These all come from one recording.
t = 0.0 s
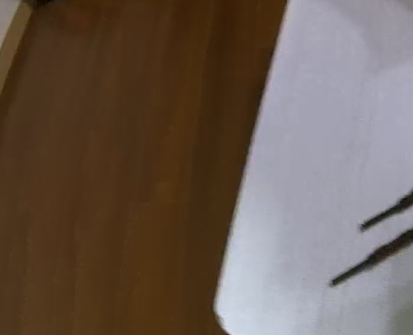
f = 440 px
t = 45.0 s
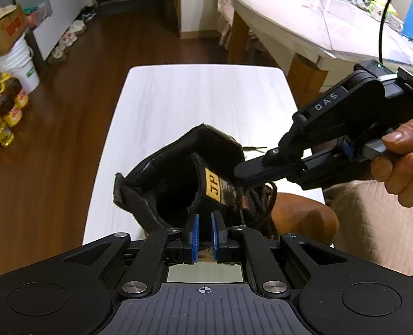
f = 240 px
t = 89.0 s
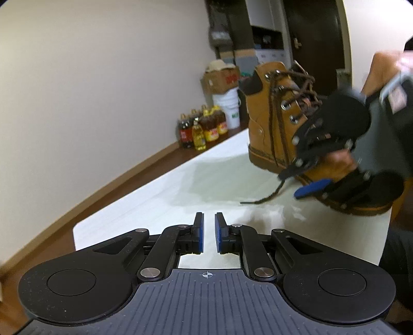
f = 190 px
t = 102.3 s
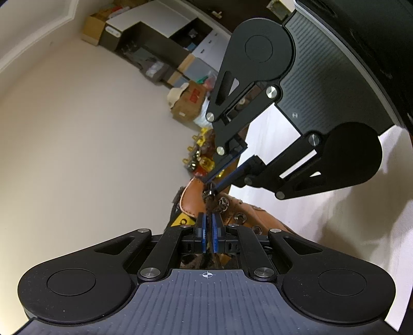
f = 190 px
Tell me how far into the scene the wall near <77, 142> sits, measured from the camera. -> It's 141.5 cm away.
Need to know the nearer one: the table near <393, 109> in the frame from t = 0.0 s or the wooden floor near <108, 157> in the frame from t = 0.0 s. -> The table is nearer.
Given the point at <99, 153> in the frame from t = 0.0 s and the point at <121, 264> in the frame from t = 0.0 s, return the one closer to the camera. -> The point at <121, 264> in the frame from t = 0.0 s is closer.
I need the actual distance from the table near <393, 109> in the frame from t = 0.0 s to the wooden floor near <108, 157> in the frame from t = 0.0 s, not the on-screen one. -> They're about 99.6 cm apart.
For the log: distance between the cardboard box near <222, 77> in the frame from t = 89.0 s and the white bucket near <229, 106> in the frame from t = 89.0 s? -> 43.4 cm or so.
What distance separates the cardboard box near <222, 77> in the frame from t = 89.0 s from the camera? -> Roughly 249.0 cm.
